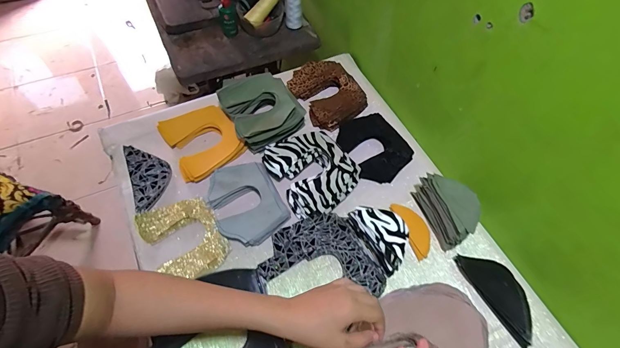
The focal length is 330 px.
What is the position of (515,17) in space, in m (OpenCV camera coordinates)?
(0.275, -0.210, 0.441)

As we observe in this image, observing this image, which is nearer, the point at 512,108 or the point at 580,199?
the point at 580,199

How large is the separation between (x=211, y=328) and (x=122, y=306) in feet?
0.306

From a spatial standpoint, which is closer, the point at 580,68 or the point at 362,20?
the point at 580,68

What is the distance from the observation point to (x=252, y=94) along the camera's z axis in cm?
71.0

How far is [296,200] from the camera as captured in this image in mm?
610

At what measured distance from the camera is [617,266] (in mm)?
429

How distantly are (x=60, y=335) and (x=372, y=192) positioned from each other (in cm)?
52.4

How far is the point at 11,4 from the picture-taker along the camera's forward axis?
2.009m

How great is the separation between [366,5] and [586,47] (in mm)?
471

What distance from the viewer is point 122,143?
0.688 meters

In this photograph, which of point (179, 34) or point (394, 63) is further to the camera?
point (179, 34)

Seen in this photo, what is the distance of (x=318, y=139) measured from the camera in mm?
668

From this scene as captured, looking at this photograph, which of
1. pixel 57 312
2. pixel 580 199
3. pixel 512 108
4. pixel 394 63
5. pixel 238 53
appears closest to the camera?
pixel 57 312

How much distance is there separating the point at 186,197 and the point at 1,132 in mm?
1463

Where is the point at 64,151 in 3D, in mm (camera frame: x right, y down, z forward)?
(-1114, -101, 1493)

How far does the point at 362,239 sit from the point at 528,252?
264 millimetres

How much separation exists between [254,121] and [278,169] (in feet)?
0.388

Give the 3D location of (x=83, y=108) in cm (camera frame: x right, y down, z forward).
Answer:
(-112.3, -32.6, 163.1)

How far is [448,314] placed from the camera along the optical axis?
19.87 inches

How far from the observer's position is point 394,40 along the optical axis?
70.1 centimetres

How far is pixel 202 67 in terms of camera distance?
2.676ft

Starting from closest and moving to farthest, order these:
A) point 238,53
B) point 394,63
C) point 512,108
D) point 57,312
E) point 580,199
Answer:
point 57,312
point 580,199
point 512,108
point 394,63
point 238,53
